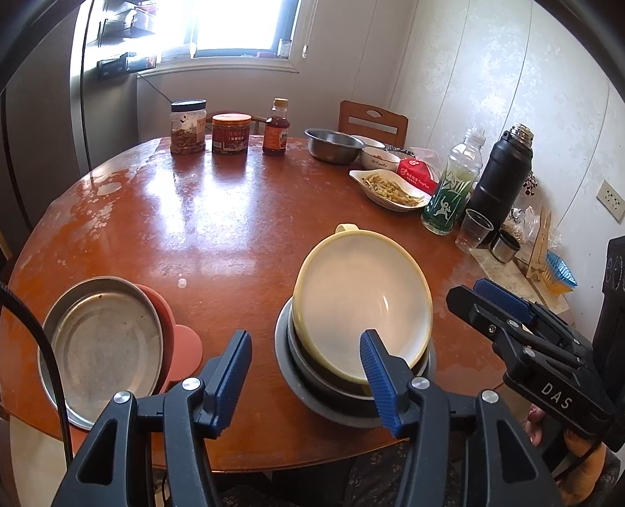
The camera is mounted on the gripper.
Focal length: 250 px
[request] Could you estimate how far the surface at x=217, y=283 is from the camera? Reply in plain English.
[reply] The depth of the surface at x=217, y=283 is 26.4 centimetres.
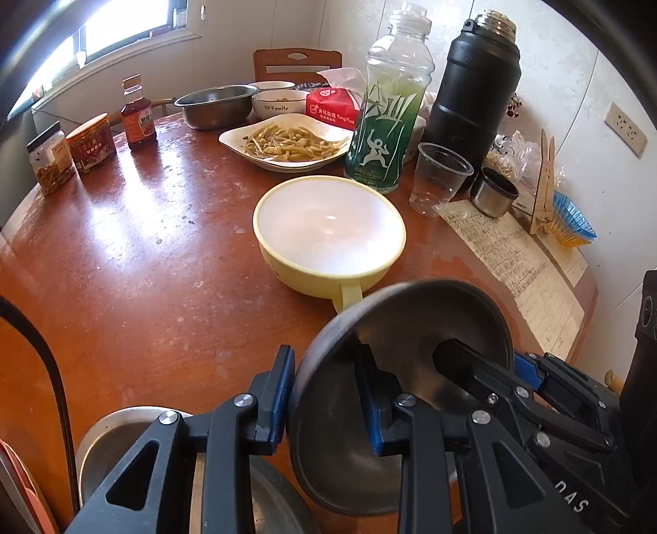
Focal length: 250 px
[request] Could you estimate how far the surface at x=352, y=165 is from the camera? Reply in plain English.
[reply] The depth of the surface at x=352, y=165 is 26.2 centimetres.
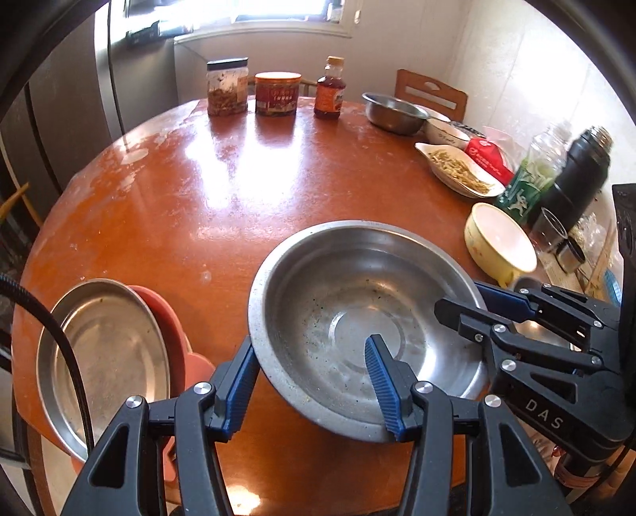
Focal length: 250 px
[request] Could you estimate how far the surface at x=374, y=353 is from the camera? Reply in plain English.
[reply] The depth of the surface at x=374, y=353 is 10.3 centimetres.
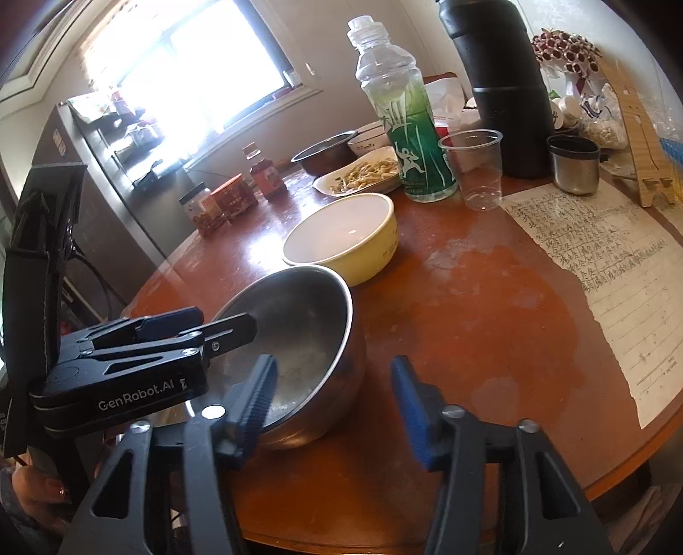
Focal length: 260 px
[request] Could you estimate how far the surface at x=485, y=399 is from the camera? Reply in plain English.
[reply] The depth of the surface at x=485, y=399 is 11.9 centimetres.
